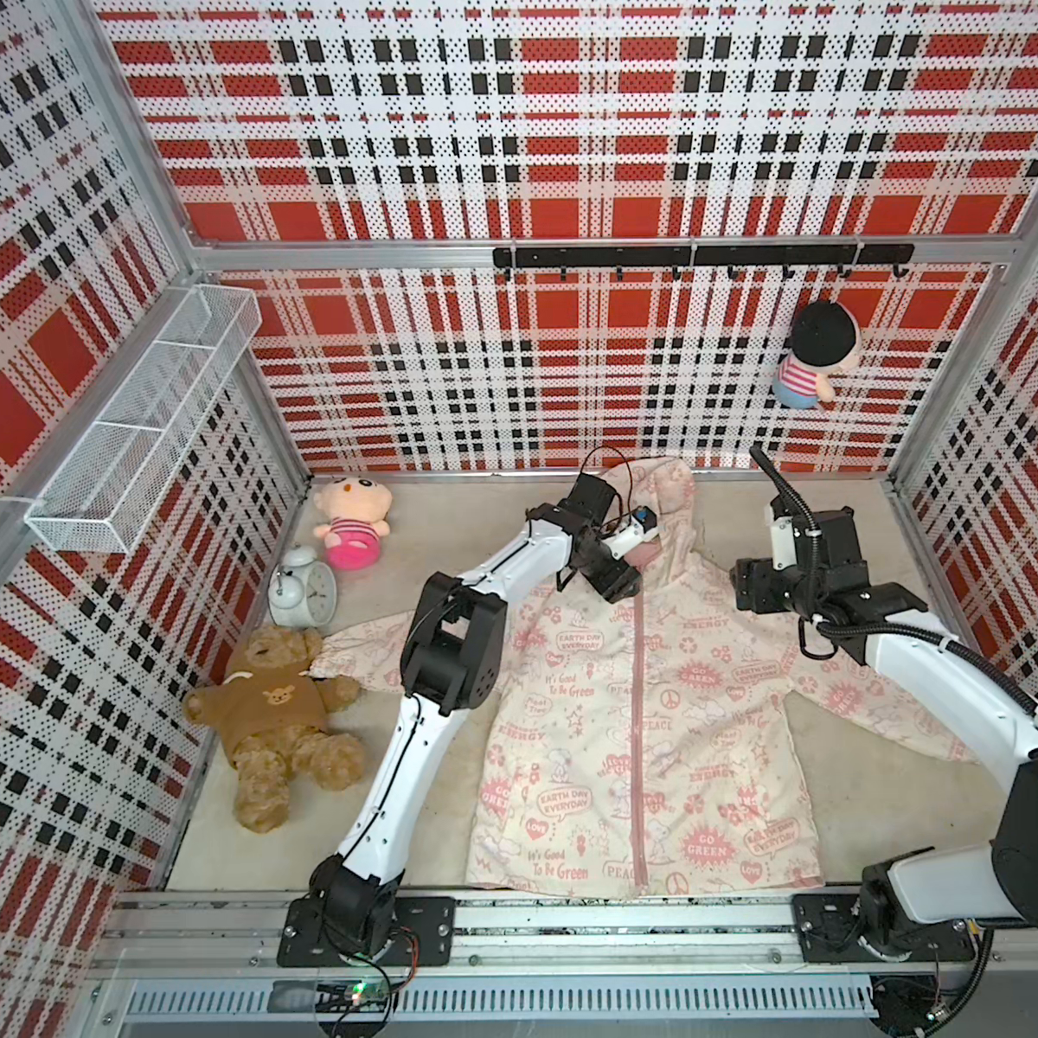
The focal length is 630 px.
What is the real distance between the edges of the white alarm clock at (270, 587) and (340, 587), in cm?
13.0
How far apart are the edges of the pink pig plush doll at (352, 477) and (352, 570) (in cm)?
16.4
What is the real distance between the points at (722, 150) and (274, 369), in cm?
78.7
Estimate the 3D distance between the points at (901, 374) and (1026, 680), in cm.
53.1
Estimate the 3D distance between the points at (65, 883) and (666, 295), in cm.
108.1
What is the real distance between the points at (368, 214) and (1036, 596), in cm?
110.0
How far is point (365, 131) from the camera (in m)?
0.806
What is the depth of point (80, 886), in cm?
71.8
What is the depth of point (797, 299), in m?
1.003
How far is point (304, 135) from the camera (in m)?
0.808
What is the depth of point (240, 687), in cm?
86.6
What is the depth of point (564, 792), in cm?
84.3
